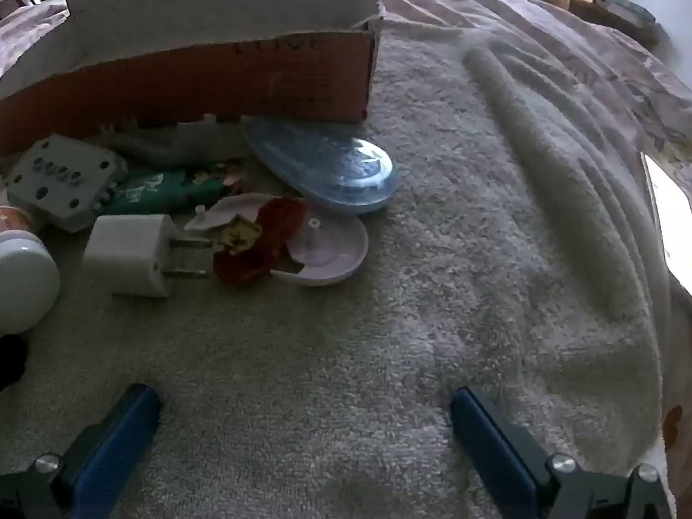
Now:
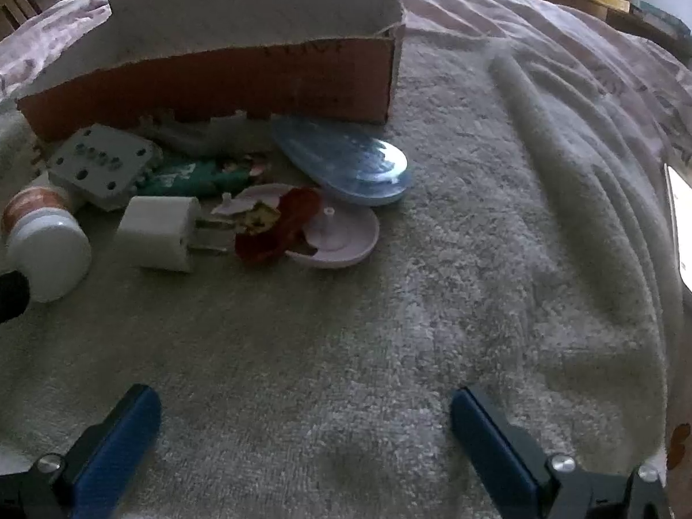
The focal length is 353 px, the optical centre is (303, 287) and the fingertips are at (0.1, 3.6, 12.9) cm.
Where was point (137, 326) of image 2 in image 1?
[116, 359]
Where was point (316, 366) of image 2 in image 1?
[312, 392]
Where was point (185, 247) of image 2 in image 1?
[159, 272]
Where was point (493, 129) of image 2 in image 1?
[474, 123]
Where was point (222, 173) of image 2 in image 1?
[193, 184]
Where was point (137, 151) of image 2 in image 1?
[100, 163]
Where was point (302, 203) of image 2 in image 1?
[285, 216]
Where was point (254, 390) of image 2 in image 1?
[248, 423]
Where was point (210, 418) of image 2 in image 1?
[204, 455]
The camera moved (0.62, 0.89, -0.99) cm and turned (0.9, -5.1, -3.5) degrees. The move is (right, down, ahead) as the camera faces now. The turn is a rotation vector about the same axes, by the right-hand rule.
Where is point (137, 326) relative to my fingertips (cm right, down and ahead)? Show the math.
In image 1: (116, 359)
Lens distortion: too large to triangulate
Estimated depth ≈ 12.8 cm
Right of the camera ≈ -6.6 cm
Down from the camera ≈ 1.5 cm
From the fingertips = (right, down, depth) − fingertips = (-6.6, 1.5, 12.8) − (0.1, 3.6, 12.9) = (-6.7, -2.1, -0.1) cm
Is that point where the fingertips would close? no
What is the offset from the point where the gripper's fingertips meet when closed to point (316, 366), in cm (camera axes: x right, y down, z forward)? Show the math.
In image 1: (312, 392)
Lens distortion: small
Without the rotation = (312, 392) rotated by (-0.9, 5.1, 3.5) degrees = (337, 400)
Parallax in y = 400 − 366 = 34 px
Pixels from centre = 400 − 287 = 113 px
Depth = (focal length × move down − pixels from centre × move ahead) ÷ parallax = (353 × 0.89 − 113 × (-0.99)) ÷ 34 = (314.17 − (-111.87)) ÷ 34 = 426.04 ÷ 34 = 12.5 cm
Right of the camera = (x − centre x) × depth ÷ focal length = (316 − 303) × 12.5 ÷ 353 = 0.5 cm
Down from the camera = (y − centre y) × depth ÷ focal length = (366 − 287) × 12.5 ÷ 353 = 2.8 cm
From the fingertips = (right, down, depth) − fingertips = (0.5, 2.8, 12.5) − (0.1, 3.6, 12.9) = (0.4, -0.8, -0.4) cm
Is that point where the fingertips would close? yes
